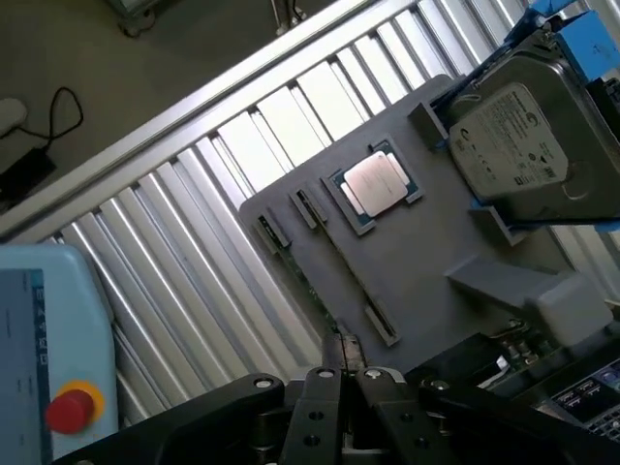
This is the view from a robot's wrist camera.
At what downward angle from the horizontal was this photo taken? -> 89°
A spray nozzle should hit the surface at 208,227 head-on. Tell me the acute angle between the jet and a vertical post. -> 0°
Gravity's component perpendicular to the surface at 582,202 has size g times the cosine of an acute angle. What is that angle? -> 87°
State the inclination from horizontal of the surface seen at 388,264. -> 0°
